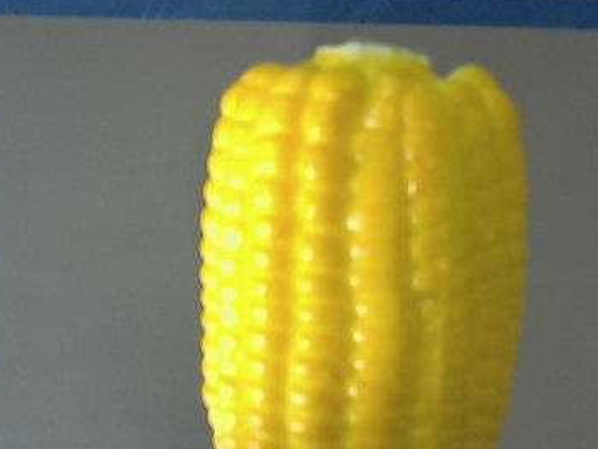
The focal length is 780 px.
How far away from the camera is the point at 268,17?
8.87 inches

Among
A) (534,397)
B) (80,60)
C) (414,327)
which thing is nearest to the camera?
(414,327)

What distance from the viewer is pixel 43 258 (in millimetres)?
233

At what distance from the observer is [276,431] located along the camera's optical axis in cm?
11.4

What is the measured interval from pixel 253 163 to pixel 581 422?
0.18 metres

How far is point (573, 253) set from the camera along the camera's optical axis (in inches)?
9.53

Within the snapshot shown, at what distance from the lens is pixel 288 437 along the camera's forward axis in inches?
4.47

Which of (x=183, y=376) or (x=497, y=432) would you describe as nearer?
(x=497, y=432)

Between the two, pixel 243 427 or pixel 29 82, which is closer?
pixel 243 427

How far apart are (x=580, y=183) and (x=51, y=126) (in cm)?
15.8

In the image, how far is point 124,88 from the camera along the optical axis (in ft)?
0.74

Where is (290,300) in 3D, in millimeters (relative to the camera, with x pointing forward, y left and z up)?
(110, 1, -11)

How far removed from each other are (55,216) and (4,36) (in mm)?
54

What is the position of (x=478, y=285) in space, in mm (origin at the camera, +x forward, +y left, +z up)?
(112, -25, -9)

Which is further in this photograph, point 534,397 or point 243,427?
point 534,397

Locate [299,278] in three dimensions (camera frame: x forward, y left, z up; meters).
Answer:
(0.109, 0.000, -0.007)

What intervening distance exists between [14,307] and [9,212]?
2.9cm

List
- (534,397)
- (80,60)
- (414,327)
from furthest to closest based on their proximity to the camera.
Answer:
(534,397), (80,60), (414,327)

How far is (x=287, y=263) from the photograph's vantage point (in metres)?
0.11

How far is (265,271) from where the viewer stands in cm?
11.1

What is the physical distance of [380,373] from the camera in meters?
0.11

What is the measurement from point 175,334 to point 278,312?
0.13 metres
